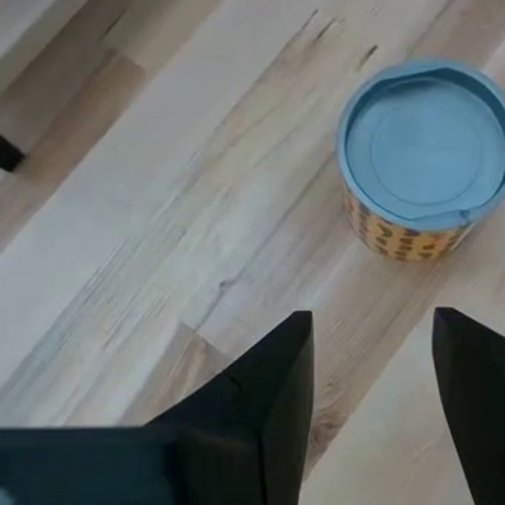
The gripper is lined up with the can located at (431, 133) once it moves 28 mm to the right and 33 mm up.
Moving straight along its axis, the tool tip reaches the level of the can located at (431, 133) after 86 mm.
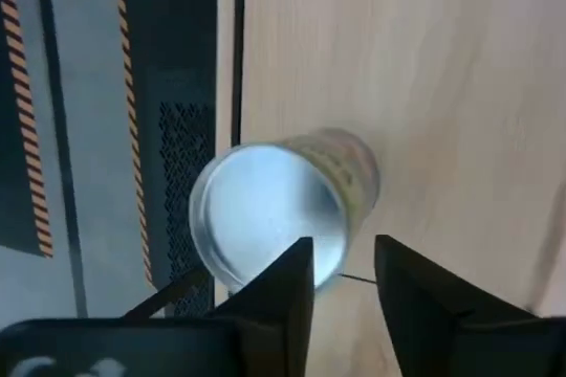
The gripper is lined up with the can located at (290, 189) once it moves 18 mm to the left and 13 mm up.
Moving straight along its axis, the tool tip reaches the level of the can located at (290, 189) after 24 mm.
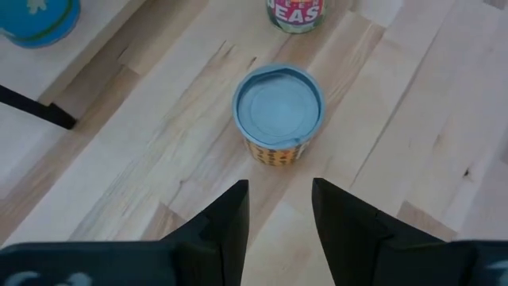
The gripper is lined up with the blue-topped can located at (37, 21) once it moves 180 mm to the left and 79 mm up.
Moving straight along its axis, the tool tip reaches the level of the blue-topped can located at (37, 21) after 120 mm.
